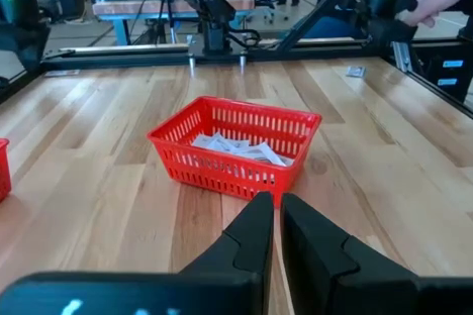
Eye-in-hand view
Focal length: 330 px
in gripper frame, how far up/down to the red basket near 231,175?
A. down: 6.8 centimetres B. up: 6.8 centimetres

A

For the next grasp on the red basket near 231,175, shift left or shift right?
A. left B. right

A

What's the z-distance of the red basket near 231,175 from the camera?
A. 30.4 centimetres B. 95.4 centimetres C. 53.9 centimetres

A

